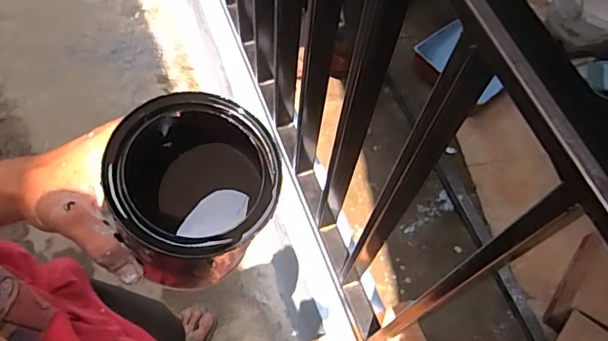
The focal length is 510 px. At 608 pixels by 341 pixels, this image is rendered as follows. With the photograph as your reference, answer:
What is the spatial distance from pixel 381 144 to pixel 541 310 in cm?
62.3

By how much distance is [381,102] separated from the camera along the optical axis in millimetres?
1552

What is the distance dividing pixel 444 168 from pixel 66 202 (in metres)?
1.25

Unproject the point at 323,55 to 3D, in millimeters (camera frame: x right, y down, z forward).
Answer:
(60, -346, 1533)

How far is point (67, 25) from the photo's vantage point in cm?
186.5

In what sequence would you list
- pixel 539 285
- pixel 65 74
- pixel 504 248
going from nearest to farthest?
pixel 504 248, pixel 539 285, pixel 65 74

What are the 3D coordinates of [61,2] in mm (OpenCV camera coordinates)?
(-915, -634, 1919)

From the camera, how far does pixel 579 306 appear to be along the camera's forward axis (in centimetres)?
124.7

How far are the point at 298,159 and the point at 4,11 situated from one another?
163.3cm

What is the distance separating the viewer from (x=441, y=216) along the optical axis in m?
1.45

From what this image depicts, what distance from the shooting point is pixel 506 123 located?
59.26 inches

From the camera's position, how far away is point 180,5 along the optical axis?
6.223 feet

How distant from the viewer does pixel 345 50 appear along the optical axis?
1489mm

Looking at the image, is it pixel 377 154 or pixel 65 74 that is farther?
pixel 65 74

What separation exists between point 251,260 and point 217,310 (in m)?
0.17

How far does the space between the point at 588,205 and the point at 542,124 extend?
0.04 metres

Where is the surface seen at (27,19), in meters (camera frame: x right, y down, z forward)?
(-1.023, -0.562, 1.885)

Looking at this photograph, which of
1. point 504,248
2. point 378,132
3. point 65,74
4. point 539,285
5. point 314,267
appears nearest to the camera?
point 504,248

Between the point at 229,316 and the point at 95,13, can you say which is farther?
the point at 95,13

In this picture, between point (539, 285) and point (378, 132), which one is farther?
point (378, 132)

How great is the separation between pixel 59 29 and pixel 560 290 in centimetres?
185.0

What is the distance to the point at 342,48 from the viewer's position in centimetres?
148.3

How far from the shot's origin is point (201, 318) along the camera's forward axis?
1403 millimetres
